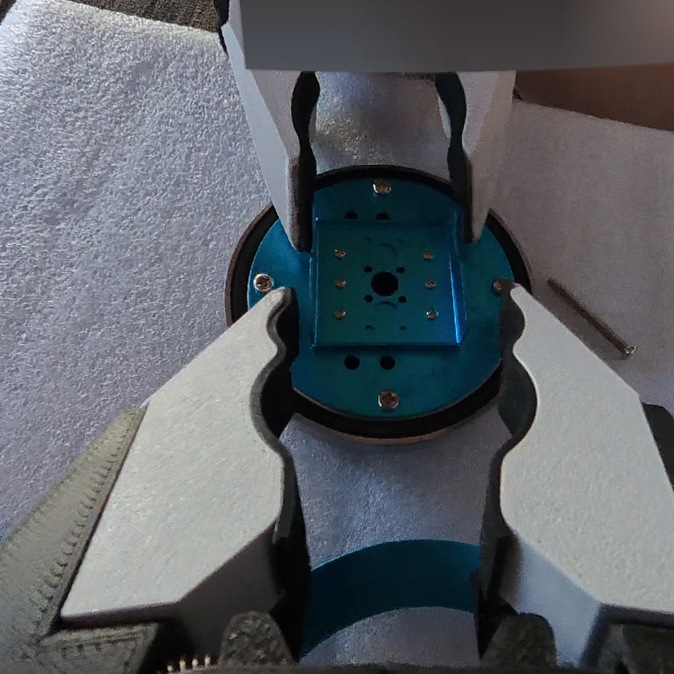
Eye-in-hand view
A straight line from the blue square bracket at pixel <385, 287> to pixel <140, 74> would be 137 millimeters long.
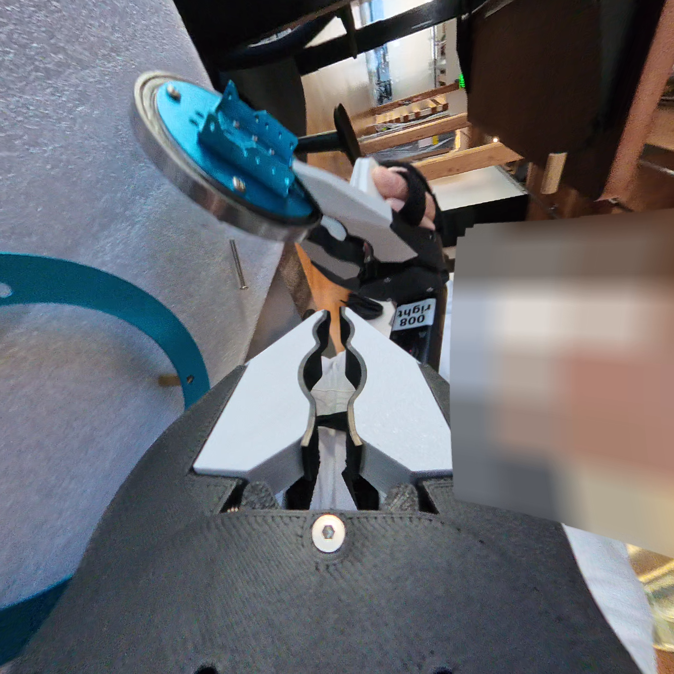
A straight line from the long screw at pixel <237, 264> to pixel <501, 43> would be 1141 millimeters long.
